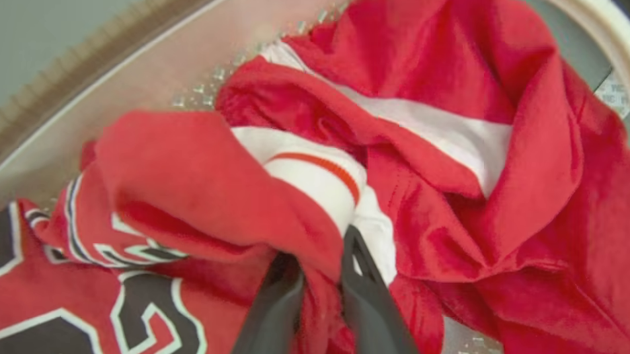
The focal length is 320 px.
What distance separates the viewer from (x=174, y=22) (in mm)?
142

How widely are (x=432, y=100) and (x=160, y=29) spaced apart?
0.390 ft

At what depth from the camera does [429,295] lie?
147mm

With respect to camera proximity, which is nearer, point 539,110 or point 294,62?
point 539,110

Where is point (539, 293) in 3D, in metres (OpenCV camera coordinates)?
(0.095, 0.049, 0.130)

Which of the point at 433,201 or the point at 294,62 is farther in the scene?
the point at 294,62

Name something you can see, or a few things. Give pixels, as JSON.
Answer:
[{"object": "jersey", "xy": [24, 340]}]

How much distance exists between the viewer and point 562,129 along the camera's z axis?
0.389ft

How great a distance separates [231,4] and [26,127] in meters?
0.10

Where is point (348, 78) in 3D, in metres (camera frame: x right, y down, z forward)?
(0.015, -0.044, 0.150)

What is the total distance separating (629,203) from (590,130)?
31 millimetres

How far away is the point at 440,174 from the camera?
0.13 meters

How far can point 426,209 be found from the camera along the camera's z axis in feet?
0.41

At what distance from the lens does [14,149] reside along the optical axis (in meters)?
0.13

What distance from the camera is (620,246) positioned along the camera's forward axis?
0.12 meters

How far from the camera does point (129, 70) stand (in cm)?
14.4

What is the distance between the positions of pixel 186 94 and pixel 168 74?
0.02 m
